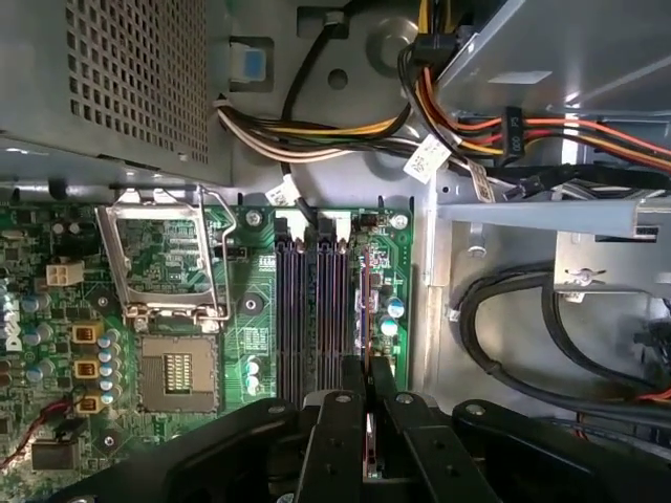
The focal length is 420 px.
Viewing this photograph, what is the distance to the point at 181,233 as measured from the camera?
206 millimetres

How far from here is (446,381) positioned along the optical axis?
9.17 inches

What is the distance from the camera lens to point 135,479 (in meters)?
0.08

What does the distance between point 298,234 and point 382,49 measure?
103 millimetres

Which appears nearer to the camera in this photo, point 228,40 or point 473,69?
point 473,69

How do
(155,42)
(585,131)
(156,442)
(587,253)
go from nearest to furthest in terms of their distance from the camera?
(155,42) → (587,253) → (585,131) → (156,442)

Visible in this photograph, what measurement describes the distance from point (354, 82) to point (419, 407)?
6.34 inches

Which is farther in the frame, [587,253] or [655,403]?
[655,403]

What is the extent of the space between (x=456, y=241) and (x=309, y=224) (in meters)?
0.08

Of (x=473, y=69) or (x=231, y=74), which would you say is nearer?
(x=473, y=69)

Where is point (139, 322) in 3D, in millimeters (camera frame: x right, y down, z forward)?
(-99, 33, 208)

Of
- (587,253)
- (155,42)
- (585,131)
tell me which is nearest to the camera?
(155,42)

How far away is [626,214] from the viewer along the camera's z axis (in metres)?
0.07

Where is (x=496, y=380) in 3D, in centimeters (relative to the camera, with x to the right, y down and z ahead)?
(9.1, 7.1, 23.4)

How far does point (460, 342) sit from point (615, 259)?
9.0 centimetres

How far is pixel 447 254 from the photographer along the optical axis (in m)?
0.21

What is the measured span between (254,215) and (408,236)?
0.08 m

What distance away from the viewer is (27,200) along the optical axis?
8.09 inches

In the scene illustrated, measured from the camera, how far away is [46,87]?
7.2 centimetres

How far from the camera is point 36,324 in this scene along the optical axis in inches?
8.22

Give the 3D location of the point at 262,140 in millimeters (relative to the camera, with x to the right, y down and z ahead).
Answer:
(-35, -54, 194)

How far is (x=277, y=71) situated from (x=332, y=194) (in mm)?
67

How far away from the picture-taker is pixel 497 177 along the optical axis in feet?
0.62
